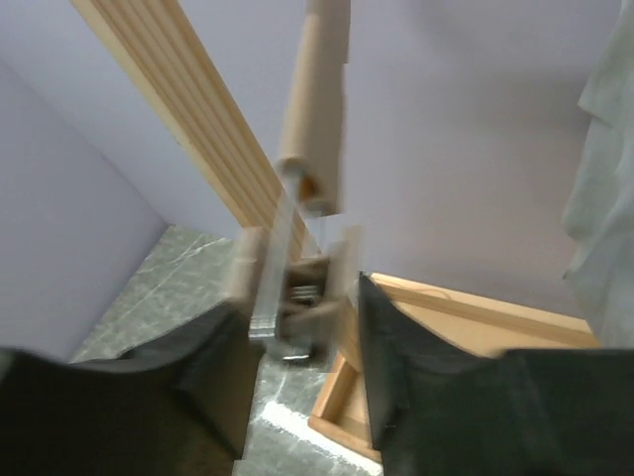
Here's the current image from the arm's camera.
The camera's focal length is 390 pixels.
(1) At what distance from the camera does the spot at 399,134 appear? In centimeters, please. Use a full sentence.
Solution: Seen from the camera, the spot at 399,134 lies at a depth of 40.3 cm.
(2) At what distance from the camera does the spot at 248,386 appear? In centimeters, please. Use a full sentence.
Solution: Seen from the camera, the spot at 248,386 lies at a depth of 11.0 cm.
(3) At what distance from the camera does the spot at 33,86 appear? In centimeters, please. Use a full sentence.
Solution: Seen from the camera, the spot at 33,86 lies at a depth of 68.0 cm.
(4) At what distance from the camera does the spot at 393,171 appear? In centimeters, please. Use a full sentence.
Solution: Seen from the camera, the spot at 393,171 lies at a depth of 45.1 cm.
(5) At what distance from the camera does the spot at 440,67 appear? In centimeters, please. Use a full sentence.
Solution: Seen from the camera, the spot at 440,67 lies at a depth of 32.5 cm.
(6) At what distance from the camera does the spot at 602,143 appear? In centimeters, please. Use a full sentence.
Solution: Seen from the camera, the spot at 602,143 lies at a depth of 24.3 cm.
